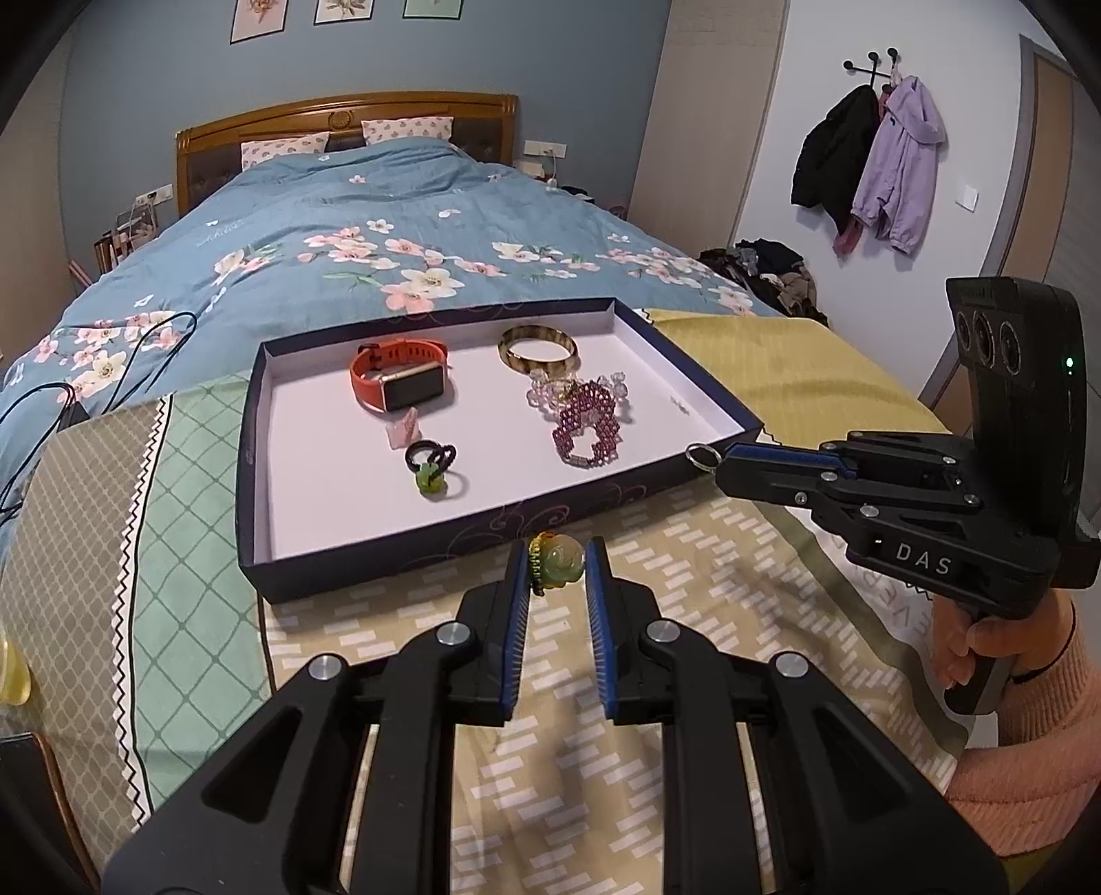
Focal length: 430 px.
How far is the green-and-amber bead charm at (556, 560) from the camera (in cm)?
13.5
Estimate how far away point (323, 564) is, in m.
0.15
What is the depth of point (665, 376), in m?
0.33
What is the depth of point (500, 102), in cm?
168.3
